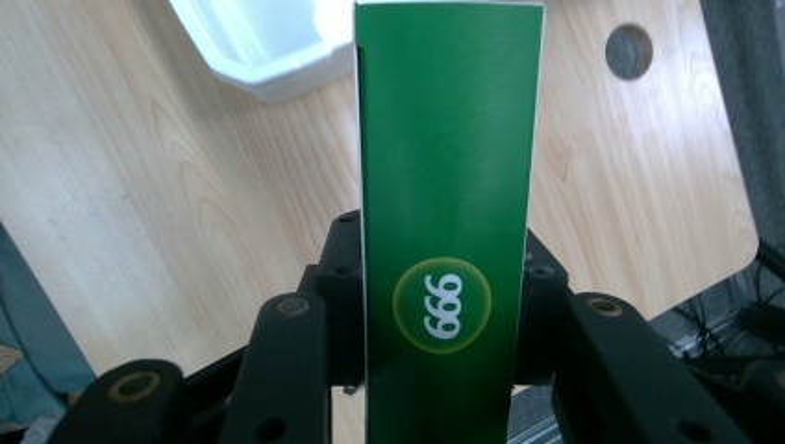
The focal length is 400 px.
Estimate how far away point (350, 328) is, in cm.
8.0
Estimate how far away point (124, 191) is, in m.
0.289
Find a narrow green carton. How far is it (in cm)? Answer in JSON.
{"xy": [448, 54], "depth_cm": 6.1}
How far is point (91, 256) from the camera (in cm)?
28.9
